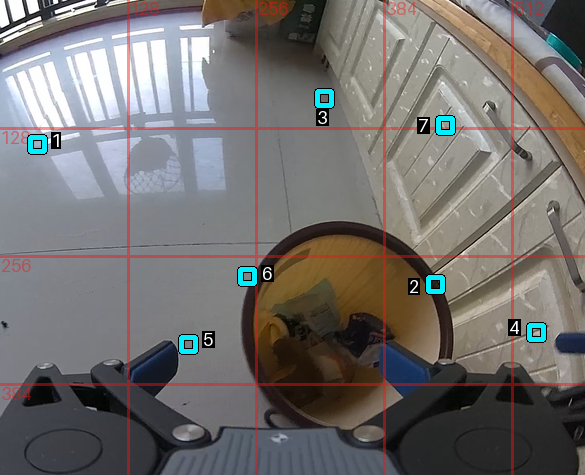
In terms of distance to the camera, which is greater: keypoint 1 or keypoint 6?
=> Keypoint 1
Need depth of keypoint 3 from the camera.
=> About 95.7 cm
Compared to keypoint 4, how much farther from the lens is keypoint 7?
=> About 17.5 cm
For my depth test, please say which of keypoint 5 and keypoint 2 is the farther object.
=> Keypoint 5
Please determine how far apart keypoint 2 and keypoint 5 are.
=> About 42.5 cm
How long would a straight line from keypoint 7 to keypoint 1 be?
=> About 109.2 cm
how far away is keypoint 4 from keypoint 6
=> About 50.8 cm
